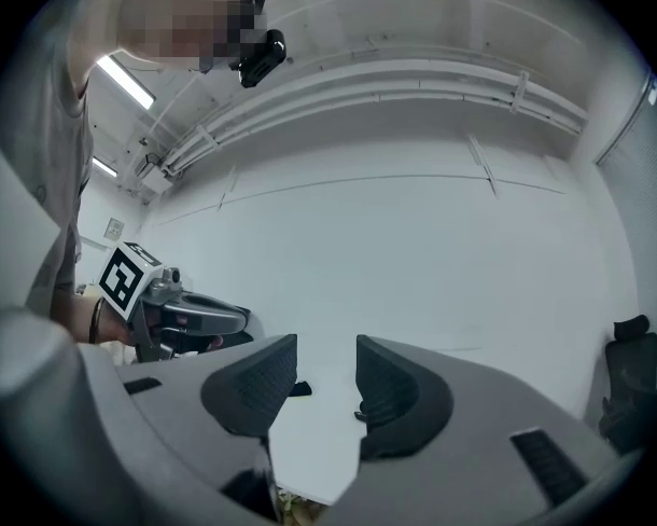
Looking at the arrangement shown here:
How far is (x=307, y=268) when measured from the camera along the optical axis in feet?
3.156

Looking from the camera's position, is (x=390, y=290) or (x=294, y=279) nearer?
(x=390, y=290)

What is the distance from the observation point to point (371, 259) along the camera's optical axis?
2.856 feet

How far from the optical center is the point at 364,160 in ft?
3.519

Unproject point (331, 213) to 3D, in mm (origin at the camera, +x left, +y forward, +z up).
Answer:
(-17, 1019, 315)

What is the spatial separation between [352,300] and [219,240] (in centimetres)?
123.5

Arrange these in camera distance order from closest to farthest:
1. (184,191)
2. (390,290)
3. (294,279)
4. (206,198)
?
(390,290), (294,279), (206,198), (184,191)

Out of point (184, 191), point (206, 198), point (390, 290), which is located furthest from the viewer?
point (184, 191)

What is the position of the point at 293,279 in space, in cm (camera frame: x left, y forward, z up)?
(21.1, 96.9, -10.1)

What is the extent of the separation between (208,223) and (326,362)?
1.632 metres

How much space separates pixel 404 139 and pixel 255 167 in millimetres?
1391

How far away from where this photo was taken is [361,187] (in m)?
1.013

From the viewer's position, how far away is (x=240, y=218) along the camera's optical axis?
1262 mm

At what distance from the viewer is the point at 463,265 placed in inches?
27.48

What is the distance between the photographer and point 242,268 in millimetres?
1107

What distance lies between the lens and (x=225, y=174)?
1574mm

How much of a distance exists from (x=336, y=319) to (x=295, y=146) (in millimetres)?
1550

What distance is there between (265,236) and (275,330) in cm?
64.4

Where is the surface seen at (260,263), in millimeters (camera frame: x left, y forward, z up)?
(471, 1074, -5)

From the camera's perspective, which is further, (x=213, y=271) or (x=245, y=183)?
(x=245, y=183)

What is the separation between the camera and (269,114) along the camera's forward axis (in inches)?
38.96

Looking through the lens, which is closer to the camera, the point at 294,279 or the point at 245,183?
the point at 294,279

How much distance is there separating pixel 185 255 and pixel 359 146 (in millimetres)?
1975
